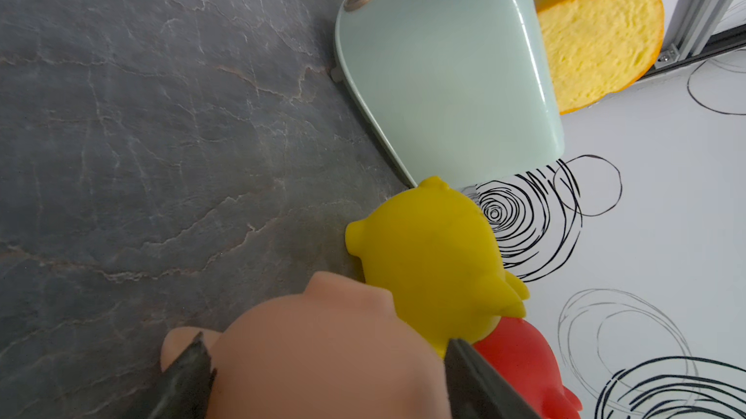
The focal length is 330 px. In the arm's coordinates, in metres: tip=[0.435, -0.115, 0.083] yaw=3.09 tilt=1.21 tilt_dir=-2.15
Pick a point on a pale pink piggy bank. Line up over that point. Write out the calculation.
Pale pink piggy bank: at (331, 380)
Going straight down, the gripper lands at: (325, 350)
Offset right in the image ≈ -0.003 m
Offset up in the image ≈ -0.007 m
Image right, in the arm's axes = (cos(yaw), sin(yaw)) = (cos(3.09), sin(3.09)) = (-0.999, 0.052)
Image up, in the arm's axes = (-sin(yaw), cos(yaw)) = (-0.052, -0.999)
Move = offset right × image right + offset up × image up = -0.003 × (-0.999, 0.052) + (-0.007) × (-0.052, -0.999) = (0.003, 0.007) m
New position = tip + move = (0.435, -0.115) + (0.003, 0.007) = (0.438, -0.108) m
Distance to move = √(0.003² + 0.007²) = 0.008 m
Lined up already (within 0.02 m)? 0.008 < 0.02, so yes
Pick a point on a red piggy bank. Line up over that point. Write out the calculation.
Red piggy bank: at (523, 371)
Going straight down, the gripper lands at: (325, 350)
Offset right in the image ≈ 0.332 m
Offset up in the image ≈ -0.021 m
Image right, in the arm's axes = (cos(yaw), sin(yaw)) = (cos(3.09), sin(3.09)) = (-0.999, 0.052)
Image up, in the arm's axes = (-sin(yaw), cos(yaw)) = (-0.052, -0.999)
Move = offset right × image right + offset up × image up = 0.332 × (-0.999, 0.052) + (-0.021) × (-0.052, -0.999) = (-0.331, 0.038) m
New position = tip + move = (0.435, -0.115) + (-0.331, 0.038) = (0.104, -0.077) m
Distance to move = √((-0.331)² + 0.038²) = 0.333 m
Lined up already (within 0.02 m)? 0.333 ≥ 0.02, so no
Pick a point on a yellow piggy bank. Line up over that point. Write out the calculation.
Yellow piggy bank: at (427, 255)
Going straight down, the gripper lands at: (325, 350)
Offset right in the image ≈ 0.131 m
Offset up in the image ≈ 0.051 m
Image right, in the arm's axes = (cos(yaw), sin(yaw)) = (cos(3.09), sin(3.09)) = (-0.999, 0.052)
Image up, in the arm's axes = (-sin(yaw), cos(yaw)) = (-0.052, -0.999)
Move = offset right × image right + offset up × image up = 0.131 × (-0.999, 0.052) + 0.051 × (-0.052, -0.999) = (-0.134, -0.044) m
New position = tip + move = (0.435, -0.115) + (-0.134, -0.044) = (0.301, -0.159) m
Distance to move = √((-0.134)² + (-0.044)²) = 0.141 m
Lined up already (within 0.02 m)? 0.141 ≥ 0.02, so no
